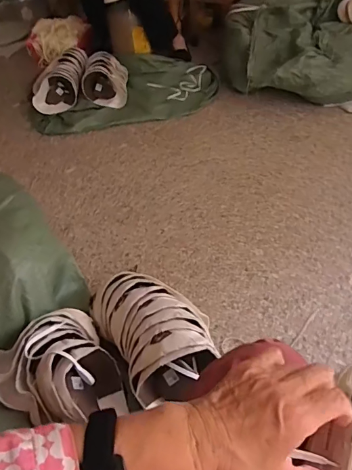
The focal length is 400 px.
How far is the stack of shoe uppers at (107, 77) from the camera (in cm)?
173.1
